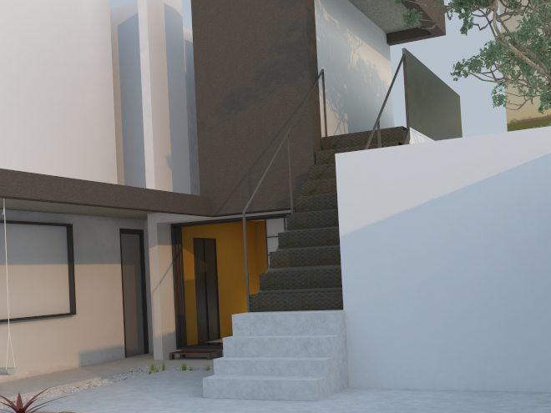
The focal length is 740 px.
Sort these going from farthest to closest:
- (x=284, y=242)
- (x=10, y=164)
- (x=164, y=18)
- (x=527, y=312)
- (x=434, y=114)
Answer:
(x=164, y=18) → (x=434, y=114) → (x=10, y=164) → (x=284, y=242) → (x=527, y=312)

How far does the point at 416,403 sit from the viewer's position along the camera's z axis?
19.4 feet

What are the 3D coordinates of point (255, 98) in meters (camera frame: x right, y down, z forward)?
(-0.27, -1.46, 10.03)

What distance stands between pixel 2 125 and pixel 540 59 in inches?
270

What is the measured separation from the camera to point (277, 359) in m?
6.71

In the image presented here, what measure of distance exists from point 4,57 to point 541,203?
7026 mm

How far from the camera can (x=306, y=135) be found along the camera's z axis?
9.65 m

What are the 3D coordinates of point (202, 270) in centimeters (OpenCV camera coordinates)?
(-120, 106, 1206)

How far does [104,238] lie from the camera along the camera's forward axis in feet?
36.7

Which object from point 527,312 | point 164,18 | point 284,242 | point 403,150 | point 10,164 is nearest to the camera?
point 527,312

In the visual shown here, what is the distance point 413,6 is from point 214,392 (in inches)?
276

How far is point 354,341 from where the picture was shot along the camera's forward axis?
693 cm

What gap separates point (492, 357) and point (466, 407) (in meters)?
0.86

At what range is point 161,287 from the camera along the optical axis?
1097 centimetres

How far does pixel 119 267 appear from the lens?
37.5ft

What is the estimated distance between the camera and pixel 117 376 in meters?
9.36

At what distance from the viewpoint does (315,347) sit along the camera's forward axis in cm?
672

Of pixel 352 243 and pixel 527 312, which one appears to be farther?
pixel 352 243

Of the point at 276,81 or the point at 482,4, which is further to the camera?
the point at 276,81

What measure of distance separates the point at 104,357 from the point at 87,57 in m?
4.51

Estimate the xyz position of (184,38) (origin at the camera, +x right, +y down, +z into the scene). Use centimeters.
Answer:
(-166, -307, 1375)

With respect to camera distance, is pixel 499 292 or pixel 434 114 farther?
pixel 434 114

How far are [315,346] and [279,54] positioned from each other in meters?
4.60
